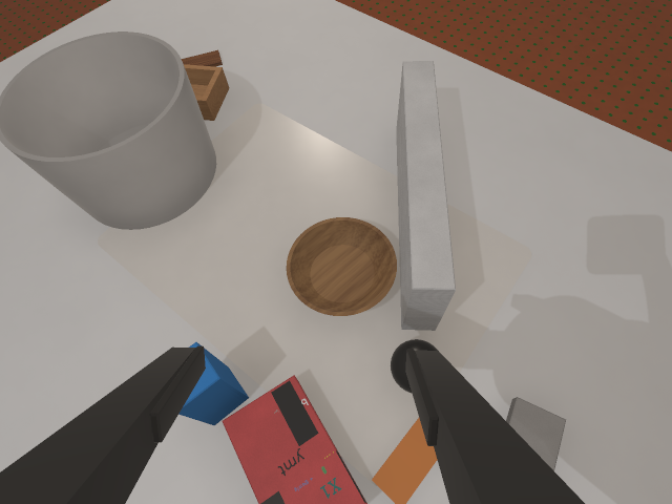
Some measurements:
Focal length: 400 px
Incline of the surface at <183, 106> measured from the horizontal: 87°
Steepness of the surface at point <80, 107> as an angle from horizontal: 86°
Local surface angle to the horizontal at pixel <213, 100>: 89°
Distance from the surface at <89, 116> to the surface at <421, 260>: 15.2 inches
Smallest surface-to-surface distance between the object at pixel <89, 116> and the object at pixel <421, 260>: 7.4 inches
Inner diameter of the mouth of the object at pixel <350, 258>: 3.5 inches
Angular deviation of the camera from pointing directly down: 29°
